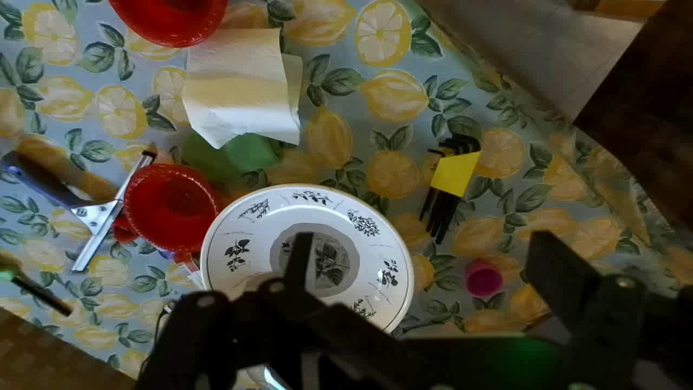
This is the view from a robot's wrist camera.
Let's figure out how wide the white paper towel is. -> It's about 5.8 inches across.
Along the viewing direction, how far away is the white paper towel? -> 19.5 inches from the camera.
